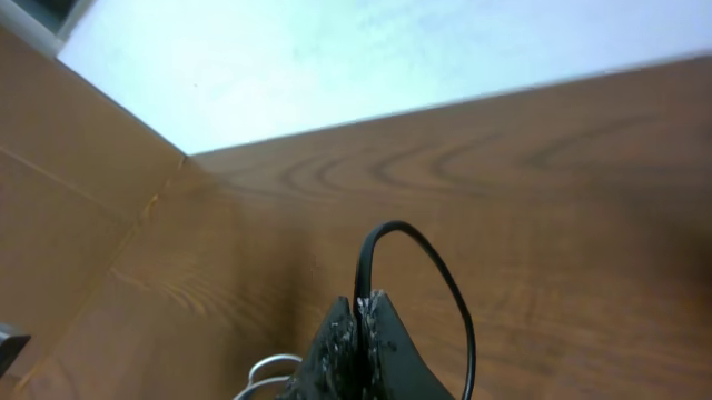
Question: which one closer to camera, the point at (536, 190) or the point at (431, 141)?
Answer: The point at (536, 190) is in front.

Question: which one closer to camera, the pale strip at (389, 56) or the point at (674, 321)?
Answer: The point at (674, 321) is in front.

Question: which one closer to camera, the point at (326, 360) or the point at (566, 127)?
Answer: The point at (326, 360) is in front.

